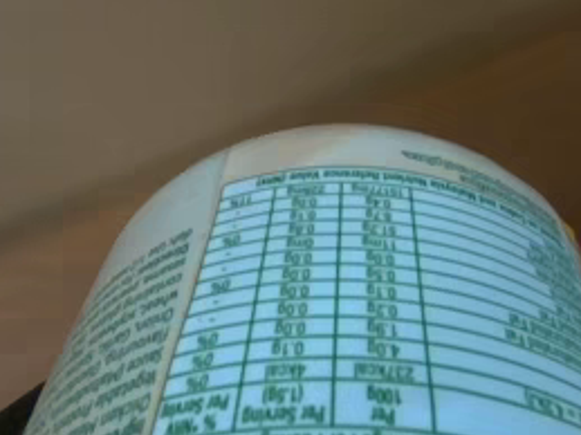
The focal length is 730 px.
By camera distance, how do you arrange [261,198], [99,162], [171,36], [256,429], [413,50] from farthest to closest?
[413,50], [99,162], [171,36], [261,198], [256,429]

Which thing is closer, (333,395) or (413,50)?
(333,395)

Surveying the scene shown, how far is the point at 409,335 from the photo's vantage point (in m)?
0.064

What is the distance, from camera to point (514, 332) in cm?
6.8

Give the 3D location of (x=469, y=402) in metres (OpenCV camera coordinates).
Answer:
(0.015, 0.015, 0.059)

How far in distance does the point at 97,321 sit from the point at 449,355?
39mm

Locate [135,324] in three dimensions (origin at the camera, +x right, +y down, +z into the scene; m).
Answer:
(-0.015, 0.010, 0.075)

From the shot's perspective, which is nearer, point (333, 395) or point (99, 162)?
point (333, 395)

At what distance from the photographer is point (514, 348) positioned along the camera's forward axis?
0.217ft

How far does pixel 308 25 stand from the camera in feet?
0.864

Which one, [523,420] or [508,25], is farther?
[508,25]

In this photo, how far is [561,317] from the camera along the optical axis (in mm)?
74

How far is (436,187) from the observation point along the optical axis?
85mm

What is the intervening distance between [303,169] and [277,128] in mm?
226

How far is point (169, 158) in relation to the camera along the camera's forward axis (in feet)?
0.964

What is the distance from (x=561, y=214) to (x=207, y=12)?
0.160m

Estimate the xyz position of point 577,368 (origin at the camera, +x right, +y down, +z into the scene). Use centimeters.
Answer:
(2.7, 1.4, 6.9)

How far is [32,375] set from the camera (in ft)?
0.870

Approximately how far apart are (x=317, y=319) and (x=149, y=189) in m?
0.240

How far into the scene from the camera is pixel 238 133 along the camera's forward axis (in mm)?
302

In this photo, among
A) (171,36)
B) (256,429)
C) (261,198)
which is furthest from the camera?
(171,36)

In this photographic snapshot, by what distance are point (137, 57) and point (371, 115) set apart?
113 mm

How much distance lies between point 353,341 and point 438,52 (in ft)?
0.885
